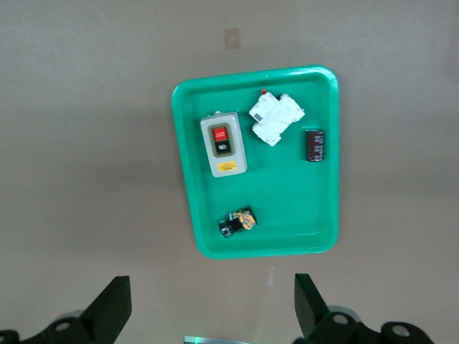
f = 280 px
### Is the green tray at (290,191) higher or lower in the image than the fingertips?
higher

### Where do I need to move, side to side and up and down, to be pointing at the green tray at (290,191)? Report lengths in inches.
4.6 to the right and 0.1 up

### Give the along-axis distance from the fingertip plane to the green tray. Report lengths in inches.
13.6

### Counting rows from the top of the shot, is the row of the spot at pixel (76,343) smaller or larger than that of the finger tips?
larger

